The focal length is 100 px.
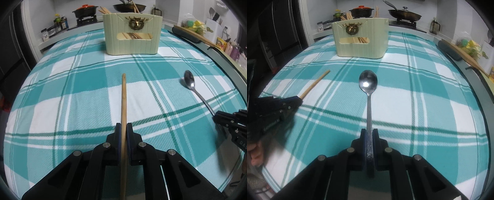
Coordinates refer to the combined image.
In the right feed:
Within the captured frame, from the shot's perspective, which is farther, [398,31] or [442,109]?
[398,31]

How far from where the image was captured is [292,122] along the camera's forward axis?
0.444 feet

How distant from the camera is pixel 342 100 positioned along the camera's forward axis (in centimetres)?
16.1

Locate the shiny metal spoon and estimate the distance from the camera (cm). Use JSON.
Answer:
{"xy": [368, 86], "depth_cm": 16.9}

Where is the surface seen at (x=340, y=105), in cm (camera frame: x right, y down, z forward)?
(-4.7, -0.1, 15.5)

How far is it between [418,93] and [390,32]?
1.929ft

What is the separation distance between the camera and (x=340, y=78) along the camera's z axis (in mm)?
201

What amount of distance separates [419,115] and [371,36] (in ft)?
0.708

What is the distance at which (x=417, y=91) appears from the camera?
169 mm

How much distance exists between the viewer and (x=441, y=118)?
0.130 metres

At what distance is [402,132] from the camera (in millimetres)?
125

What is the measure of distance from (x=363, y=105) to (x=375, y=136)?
6.8 cm

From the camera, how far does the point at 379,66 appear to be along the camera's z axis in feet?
0.733

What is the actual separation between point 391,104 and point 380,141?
81mm

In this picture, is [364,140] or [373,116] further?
[373,116]

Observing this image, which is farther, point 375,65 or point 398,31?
point 398,31

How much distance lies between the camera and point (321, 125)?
13.4 cm

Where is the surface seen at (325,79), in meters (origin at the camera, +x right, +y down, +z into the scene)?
(-0.103, -0.065, 0.202)
